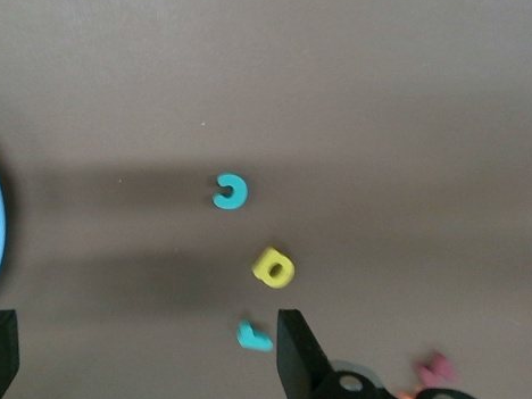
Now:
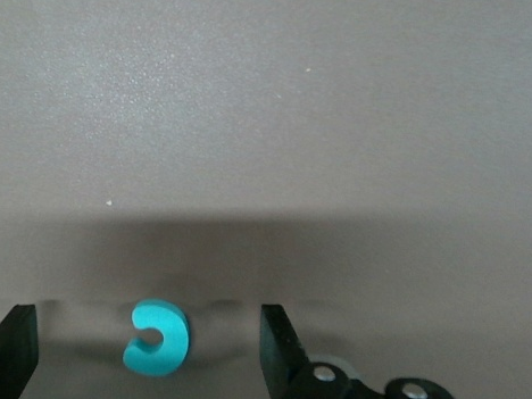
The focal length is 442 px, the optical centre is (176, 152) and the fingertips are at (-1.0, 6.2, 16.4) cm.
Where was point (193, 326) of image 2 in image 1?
[249, 185]
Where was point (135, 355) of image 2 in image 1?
[220, 199]
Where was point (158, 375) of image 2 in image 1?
[231, 208]
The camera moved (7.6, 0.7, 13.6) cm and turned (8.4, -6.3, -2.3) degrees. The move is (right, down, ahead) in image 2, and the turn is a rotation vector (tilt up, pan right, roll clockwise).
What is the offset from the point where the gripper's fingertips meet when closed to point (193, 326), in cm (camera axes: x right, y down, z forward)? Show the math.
In image 1: (249, 185)
Lens distortion: small
Without the rotation = (249, 185) rotated by (-8.4, 6.3, 2.3) degrees = (300, 257)
Disparity in x = 300 − 193 = 107 px
Pixels from centre = 300 − 176 = 124 px
Depth = (focal length × move right − pixels from centre × move ahead) ÷ disparity = (442 × 7.6 − 124 × 13.6) ÷ 107 = (3359.2 − 1686.4) ÷ 107 = 1672.8 ÷ 107 = 15.6 cm
Right of the camera = (x − centre x) × depth ÷ focal length = (193 − 176) × 15.6 ÷ 442 = 0.6 cm
Down from the camera = (y − centre y) × depth ÷ focal length = (326 − 152) × 15.6 ÷ 442 = 6.1 cm
From the fingertips = (right, down, depth) − fingertips = (0.6, 6.1, 15.6) − (-1.0, 6.2, 16.4) = (1.6, -0.1, -0.8) cm
Would the fingertips close on that exact spot? yes
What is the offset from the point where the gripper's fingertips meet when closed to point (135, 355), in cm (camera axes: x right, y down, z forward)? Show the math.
In image 1: (220, 199)
Lens distortion: small
Without the rotation = (220, 199) rotated by (-8.4, 6.3, 2.3) degrees = (268, 270)
Disparity in x = 268 − 135 = 133 px
Pixels from centre = 268 − 176 = 92 px
Depth = (focal length × move right − pixels from centre × move ahead) ÷ disparity = (442 × 7.6 − 92 × 13.6) ÷ 133 = (3359.2 − 1251.2) ÷ 133 = 2108 ÷ 133 = 15.8 cm
Right of the camera = (x − centre x) × depth ÷ focal length = (135 − 176) × 15.8 ÷ 442 = -1.5 cm
Down from the camera = (y − centre y) × depth ÷ focal length = (355 − 152) × 15.8 ÷ 442 = 7.3 cm
From the fingertips = (right, down, depth) − fingertips = (-1.5, 7.3, 15.8) − (-1.0, 6.2, 16.4) = (-0.5, 1.1, -0.6) cm
Would the fingertips close on that exact spot? maybe
